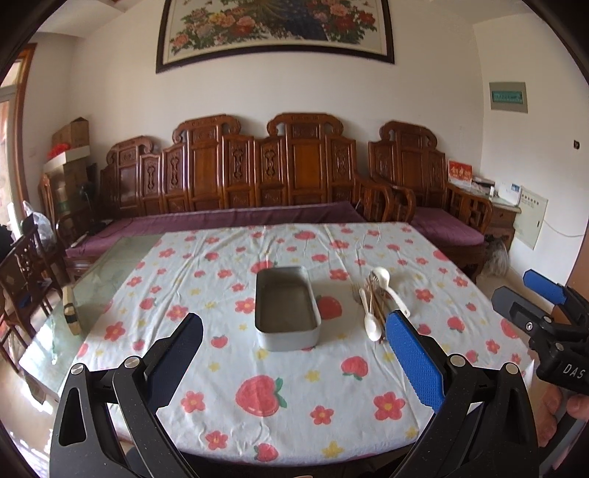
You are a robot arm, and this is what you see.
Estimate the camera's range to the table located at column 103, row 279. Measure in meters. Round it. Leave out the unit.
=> 0.57
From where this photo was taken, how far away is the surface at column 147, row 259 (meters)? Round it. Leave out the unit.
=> 0.69
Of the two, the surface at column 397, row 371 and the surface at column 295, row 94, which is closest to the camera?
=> surface at column 397, row 371
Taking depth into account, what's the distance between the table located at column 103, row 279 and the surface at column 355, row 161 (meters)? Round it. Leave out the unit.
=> 1.57
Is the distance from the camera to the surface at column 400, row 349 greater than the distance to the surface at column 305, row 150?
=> no
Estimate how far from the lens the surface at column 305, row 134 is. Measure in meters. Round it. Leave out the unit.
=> 1.39
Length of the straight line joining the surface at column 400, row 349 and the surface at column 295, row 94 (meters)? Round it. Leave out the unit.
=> 1.65
